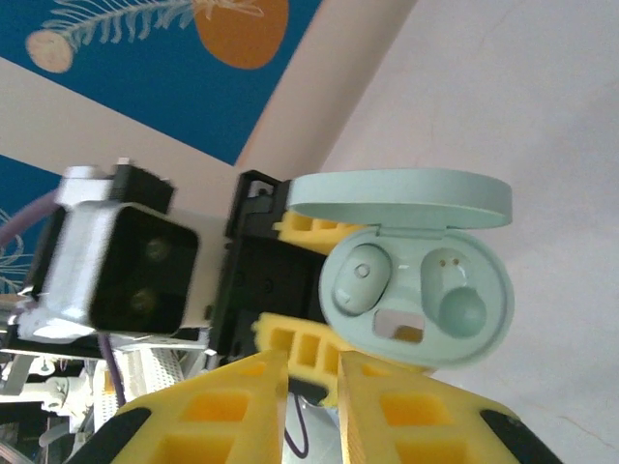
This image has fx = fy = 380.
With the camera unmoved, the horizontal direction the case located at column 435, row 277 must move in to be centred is left.
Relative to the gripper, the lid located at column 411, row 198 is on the right.
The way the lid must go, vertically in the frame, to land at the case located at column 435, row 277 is down.
